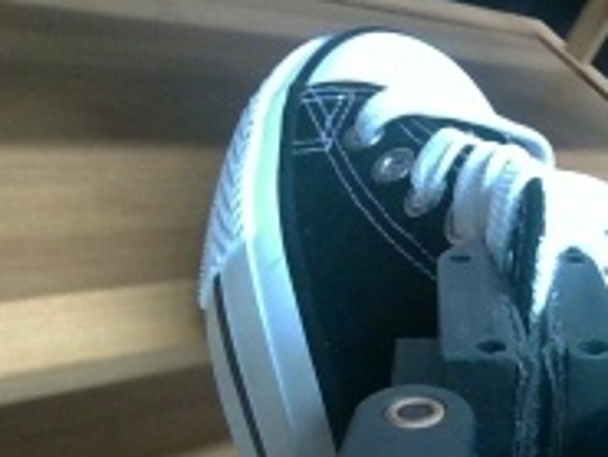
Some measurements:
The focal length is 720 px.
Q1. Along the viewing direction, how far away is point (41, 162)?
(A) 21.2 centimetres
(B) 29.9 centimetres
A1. A

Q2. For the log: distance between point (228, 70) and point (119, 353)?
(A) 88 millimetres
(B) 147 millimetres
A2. B

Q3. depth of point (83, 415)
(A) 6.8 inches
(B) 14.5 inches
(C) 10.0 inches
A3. B

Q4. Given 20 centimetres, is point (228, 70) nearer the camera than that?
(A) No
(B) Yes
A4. A

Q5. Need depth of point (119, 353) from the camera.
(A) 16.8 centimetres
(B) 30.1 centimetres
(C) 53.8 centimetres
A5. A

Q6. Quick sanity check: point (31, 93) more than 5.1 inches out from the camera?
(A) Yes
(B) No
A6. A

